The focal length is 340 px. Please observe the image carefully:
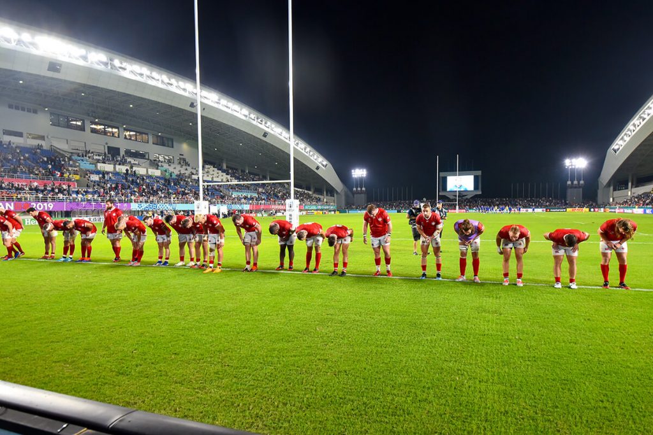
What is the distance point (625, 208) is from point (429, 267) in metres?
60.1

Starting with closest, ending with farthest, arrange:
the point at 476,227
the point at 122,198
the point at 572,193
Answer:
the point at 476,227, the point at 122,198, the point at 572,193

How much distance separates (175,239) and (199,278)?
10.1 m

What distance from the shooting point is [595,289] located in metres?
6.66

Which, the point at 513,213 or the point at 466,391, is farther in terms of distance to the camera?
the point at 513,213

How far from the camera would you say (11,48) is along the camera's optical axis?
79.2ft

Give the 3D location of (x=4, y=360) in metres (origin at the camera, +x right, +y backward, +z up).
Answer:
(-3.46, -3.70, -1.54)

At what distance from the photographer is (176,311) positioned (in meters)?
5.49

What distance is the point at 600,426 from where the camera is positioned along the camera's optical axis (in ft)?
8.52

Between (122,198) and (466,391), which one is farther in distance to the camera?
(122,198)

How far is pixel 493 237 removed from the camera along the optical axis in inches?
683

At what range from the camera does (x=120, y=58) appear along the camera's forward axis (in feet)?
97.6

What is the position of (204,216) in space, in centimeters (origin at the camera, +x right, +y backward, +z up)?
(-326, -922, 3)

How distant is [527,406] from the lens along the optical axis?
2.86m

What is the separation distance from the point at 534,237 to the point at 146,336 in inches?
696

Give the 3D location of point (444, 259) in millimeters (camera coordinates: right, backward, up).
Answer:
(3694, -10773, -1314)

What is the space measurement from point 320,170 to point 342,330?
2468 inches

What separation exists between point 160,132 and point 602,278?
48.7 m

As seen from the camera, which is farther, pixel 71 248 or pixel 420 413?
pixel 71 248

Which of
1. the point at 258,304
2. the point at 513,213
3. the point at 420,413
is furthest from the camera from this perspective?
the point at 513,213

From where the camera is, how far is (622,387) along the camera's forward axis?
312 cm

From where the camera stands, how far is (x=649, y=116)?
40.7 meters

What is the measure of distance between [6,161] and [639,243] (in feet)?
145
